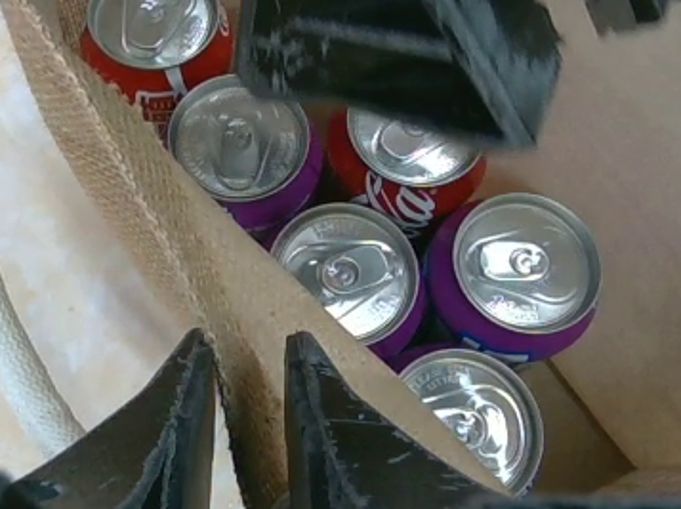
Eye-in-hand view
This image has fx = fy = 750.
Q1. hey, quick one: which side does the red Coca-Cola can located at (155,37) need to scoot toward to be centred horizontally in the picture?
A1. right

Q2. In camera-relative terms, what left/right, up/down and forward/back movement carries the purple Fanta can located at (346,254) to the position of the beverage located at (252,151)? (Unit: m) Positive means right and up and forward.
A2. [-0.033, +0.039, +0.015]

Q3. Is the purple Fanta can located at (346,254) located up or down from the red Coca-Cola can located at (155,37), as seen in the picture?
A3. down

